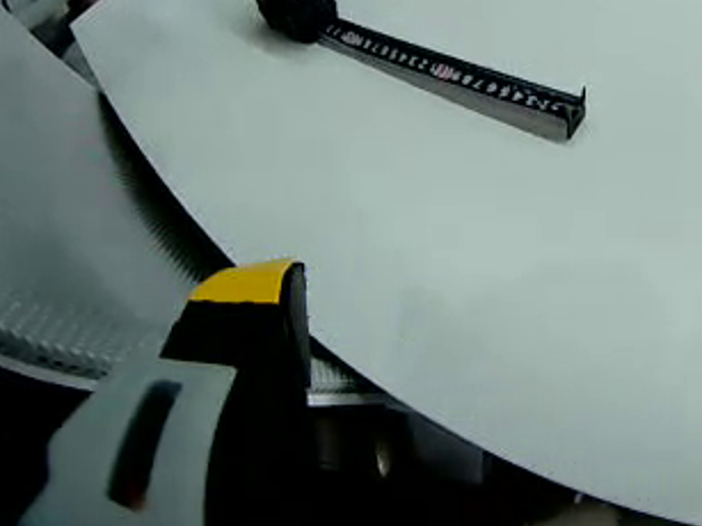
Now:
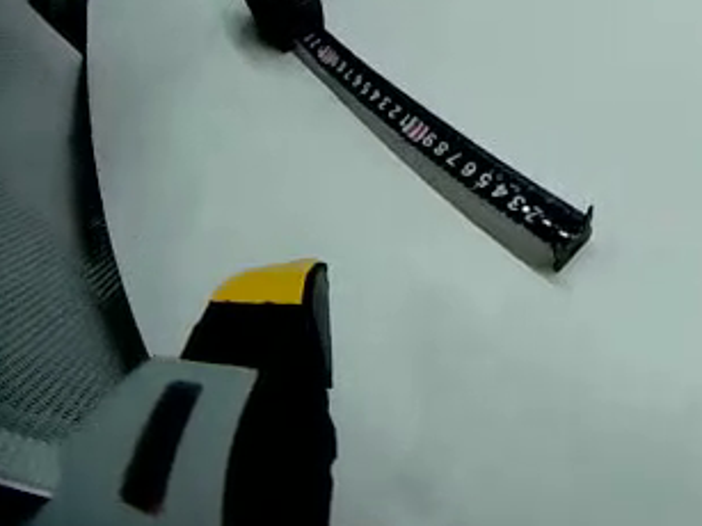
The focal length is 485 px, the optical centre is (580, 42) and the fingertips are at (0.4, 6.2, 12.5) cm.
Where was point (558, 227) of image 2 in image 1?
[565, 108]
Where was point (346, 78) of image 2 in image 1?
[374, 51]
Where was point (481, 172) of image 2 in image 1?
[501, 87]
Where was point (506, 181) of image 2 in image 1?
[521, 89]
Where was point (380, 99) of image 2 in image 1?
[408, 59]
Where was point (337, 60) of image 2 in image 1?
[361, 40]
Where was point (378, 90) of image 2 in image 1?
[404, 53]
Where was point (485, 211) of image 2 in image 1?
[511, 111]
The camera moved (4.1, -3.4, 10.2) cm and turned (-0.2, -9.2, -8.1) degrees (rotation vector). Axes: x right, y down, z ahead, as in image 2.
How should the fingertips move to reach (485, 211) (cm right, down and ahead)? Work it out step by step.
Match in image 1: (511, 111)
Lens distortion: too large to triangulate
Depth ~ 19.8 cm
Right of the camera ~ -4.1 cm
Down from the camera ~ 7.3 cm
From the fingertips = (right, down, depth) - fingertips = (-4.1, 7.3, 19.8) - (0.4, 6.2, 12.5) = (-4.5, 1.1, 7.3) cm
Between the fingers? no
